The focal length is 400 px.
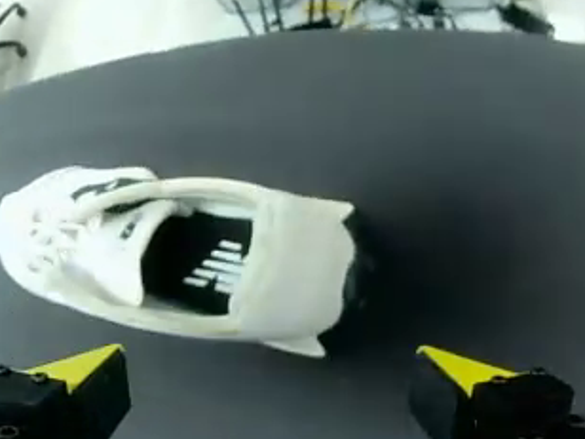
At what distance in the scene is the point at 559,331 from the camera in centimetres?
19.4

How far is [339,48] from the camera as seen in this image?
262 millimetres

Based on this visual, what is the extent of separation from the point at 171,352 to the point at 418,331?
0.164 meters

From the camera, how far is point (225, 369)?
0.247 m

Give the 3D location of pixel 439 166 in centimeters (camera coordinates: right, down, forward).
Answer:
(8.9, -3.2, 23.1)

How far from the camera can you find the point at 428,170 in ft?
0.762

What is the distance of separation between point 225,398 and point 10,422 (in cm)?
19.9

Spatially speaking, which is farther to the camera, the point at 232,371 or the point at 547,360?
the point at 232,371

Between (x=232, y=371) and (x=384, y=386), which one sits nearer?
(x=384, y=386)

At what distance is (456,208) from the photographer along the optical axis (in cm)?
22.4

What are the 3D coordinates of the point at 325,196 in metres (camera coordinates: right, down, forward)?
(0.021, -0.014, 0.247)

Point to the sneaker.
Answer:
(181,253)

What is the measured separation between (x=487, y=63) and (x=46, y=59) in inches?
76.06

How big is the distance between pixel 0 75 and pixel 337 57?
2206 millimetres

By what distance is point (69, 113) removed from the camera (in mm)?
331

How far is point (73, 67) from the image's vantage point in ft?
4.719

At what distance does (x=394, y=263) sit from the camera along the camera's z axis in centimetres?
22.9

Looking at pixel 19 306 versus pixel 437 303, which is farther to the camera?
pixel 19 306
